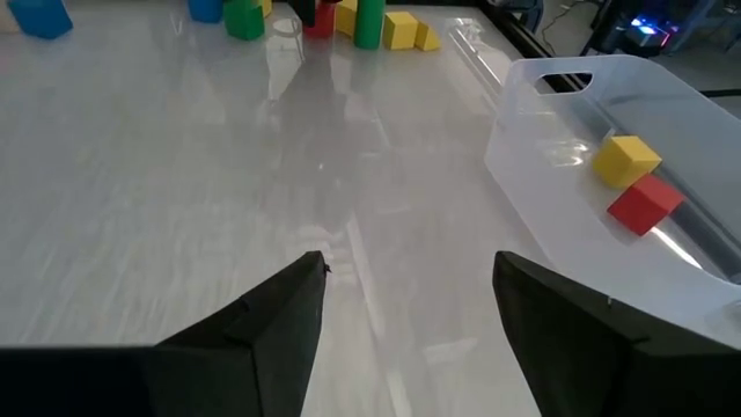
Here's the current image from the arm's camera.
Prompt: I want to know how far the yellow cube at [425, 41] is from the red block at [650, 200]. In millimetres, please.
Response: 292 mm.

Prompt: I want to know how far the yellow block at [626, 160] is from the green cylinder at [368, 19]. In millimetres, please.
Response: 294 mm.

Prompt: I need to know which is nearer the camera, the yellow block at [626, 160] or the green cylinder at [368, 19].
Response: The yellow block.

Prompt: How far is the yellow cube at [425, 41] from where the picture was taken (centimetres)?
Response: 44.2 cm.

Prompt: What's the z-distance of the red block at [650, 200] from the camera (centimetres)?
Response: 27.1 cm.

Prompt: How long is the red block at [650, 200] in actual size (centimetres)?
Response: 4.2 cm.

